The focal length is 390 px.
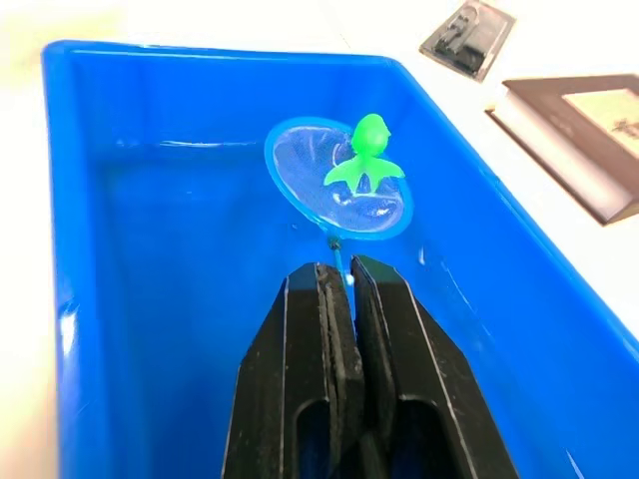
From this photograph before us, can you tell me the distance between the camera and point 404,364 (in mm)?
61

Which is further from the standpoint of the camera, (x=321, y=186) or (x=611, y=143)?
(x=611, y=143)

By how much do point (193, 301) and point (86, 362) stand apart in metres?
0.079

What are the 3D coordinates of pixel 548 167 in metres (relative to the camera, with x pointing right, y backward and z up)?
(0.231, -0.390, 0.069)

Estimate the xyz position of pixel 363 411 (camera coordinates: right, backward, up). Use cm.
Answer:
(0.7, -6.3, -2.9)

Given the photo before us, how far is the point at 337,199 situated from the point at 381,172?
0.028 metres

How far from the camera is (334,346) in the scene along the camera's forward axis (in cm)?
6.3

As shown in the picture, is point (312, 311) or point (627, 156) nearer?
point (312, 311)

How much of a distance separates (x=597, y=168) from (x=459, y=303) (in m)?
0.235

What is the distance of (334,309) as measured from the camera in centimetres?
7.0

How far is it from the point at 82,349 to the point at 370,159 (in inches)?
5.53

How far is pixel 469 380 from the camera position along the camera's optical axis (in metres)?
0.060

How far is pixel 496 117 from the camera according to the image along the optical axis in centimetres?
42.6

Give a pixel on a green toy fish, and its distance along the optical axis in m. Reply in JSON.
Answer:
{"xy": [364, 161], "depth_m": 0.188}

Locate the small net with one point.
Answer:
[339,193]

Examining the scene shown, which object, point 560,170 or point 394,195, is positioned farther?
point 560,170

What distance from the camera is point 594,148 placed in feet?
1.198

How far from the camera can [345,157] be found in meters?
0.189

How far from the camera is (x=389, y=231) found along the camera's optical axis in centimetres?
17.4
